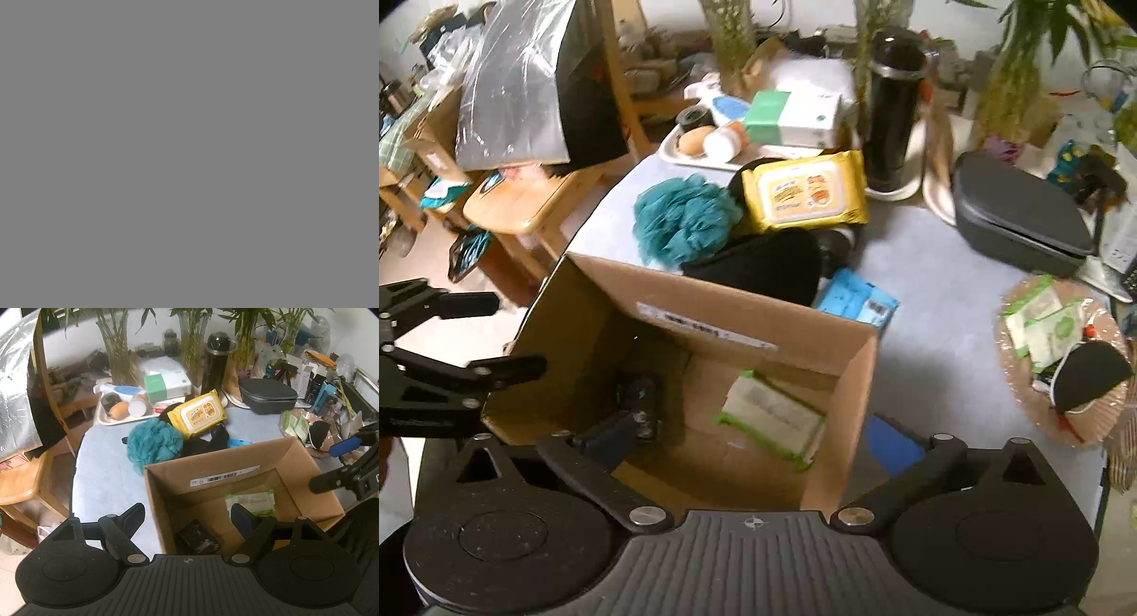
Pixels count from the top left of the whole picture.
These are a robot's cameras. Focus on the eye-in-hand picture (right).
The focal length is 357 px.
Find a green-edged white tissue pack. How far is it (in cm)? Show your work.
Position in the image: (773, 417)
Opposite edges: (760, 443), (788, 395)
Size in pixels = sqrt((788 - 760)^2 + (443 - 395)^2) = 56 px
Physical size ≈ 5.4 cm
Distance from the camera = focal length * physical size / size in pixels = 357 * 5.4 / 56 = 34.4 cm
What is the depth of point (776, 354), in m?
0.289
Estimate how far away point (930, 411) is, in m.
0.333
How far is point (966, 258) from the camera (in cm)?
39.9
